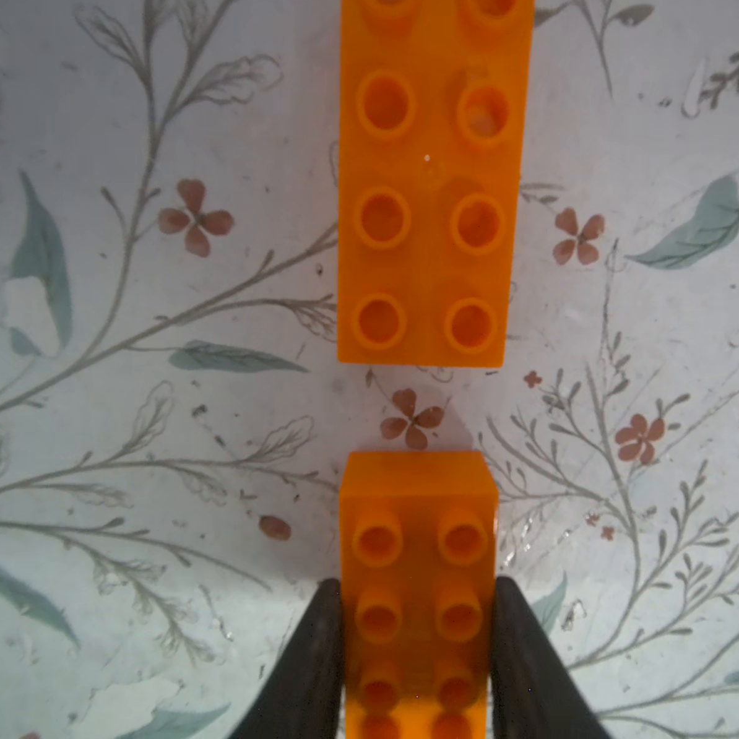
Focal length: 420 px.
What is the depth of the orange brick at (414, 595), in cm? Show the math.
True size ≈ 3.0 cm
Opposite edges: (341, 595), (492, 595)
Size in pixels = 492 − 341 = 151 px
Distance = focal length × true size ÷ size in pixels = 420 × 3.0 ÷ 151 = 8.3 cm
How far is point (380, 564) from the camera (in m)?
0.078
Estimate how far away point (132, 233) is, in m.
0.087
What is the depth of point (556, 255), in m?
0.093
